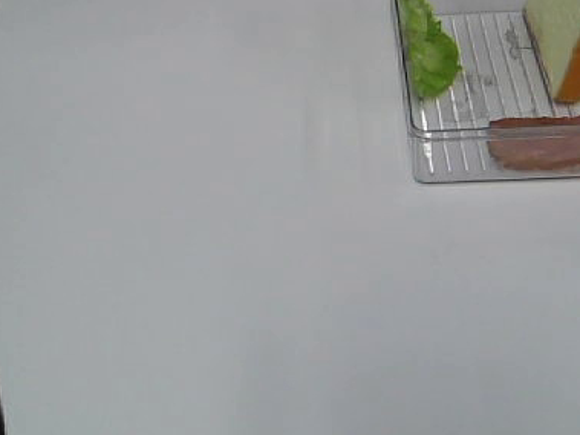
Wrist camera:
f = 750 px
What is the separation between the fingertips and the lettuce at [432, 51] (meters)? 0.432 m
